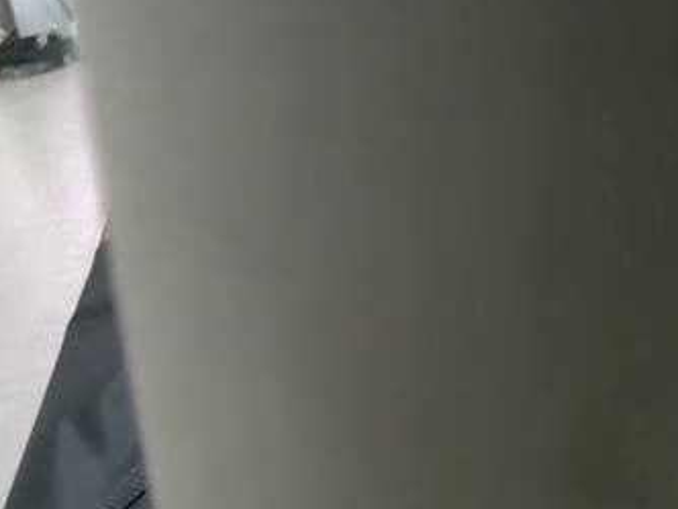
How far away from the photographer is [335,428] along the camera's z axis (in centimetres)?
5.2

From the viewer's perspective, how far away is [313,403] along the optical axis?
0.052 meters

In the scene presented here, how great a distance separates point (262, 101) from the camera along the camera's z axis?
4.7 centimetres

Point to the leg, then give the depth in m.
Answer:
[505,266], 0.047 m

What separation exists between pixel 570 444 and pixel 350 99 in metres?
0.025

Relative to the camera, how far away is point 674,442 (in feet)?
0.162

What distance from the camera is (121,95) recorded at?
51 mm

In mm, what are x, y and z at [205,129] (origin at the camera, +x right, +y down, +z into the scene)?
(-8, -7, 49)

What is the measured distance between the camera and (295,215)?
0.159 ft

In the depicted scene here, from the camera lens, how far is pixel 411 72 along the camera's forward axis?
1.78 inches

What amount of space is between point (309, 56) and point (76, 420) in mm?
345

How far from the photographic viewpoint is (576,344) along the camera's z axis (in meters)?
0.048

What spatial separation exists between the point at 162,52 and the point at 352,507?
0.031 m

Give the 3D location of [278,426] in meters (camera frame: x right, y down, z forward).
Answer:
(-0.004, 0.011, 0.053)

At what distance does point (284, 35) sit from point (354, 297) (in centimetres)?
1.5
